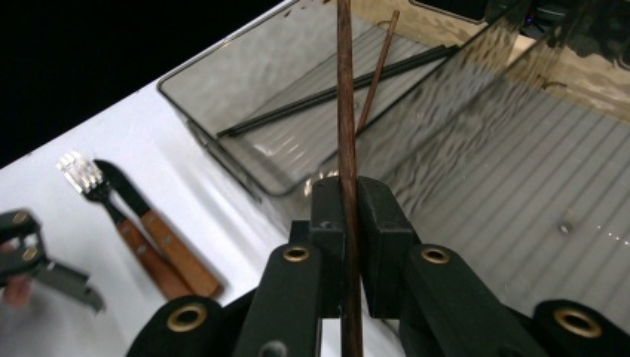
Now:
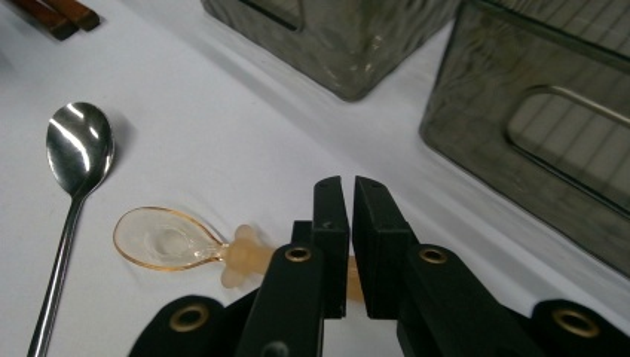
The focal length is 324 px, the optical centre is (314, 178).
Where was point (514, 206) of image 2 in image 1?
out of view
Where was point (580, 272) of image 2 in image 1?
out of view
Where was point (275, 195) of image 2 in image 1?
out of view
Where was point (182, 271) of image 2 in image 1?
out of view
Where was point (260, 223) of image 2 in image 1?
out of view
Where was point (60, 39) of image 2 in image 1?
hidden
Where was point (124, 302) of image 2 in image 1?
out of view
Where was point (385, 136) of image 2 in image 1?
out of view
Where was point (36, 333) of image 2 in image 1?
out of view
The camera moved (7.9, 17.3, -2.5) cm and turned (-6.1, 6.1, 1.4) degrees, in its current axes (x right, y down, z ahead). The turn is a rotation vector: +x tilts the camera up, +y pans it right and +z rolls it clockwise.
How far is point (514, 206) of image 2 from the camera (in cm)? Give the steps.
Same point in image 1: out of view, so can't triangulate
Depth ≈ 14.8 cm
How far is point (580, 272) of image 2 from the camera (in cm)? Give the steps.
Same point in image 1: out of view, so can't triangulate
Depth ≈ 13.1 cm
